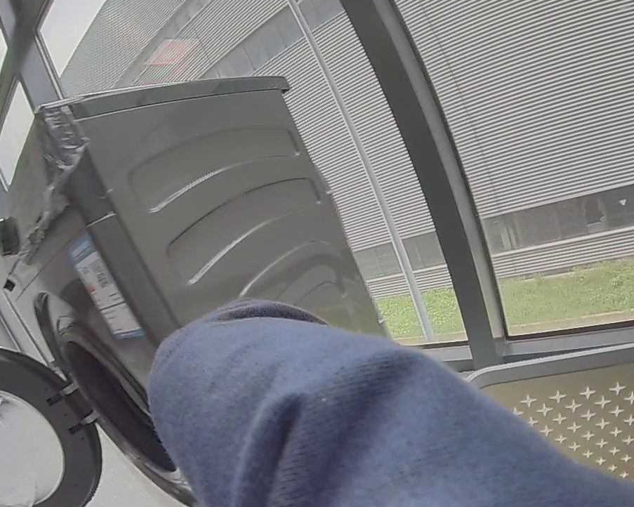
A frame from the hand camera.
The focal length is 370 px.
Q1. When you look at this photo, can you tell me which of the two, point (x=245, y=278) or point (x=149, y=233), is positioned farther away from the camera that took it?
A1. point (x=245, y=278)

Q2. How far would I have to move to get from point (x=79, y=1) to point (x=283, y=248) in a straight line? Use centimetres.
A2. 163.9 centimetres

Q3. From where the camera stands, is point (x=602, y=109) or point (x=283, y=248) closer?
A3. point (x=283, y=248)

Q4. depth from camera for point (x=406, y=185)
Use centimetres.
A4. 89.8 centimetres

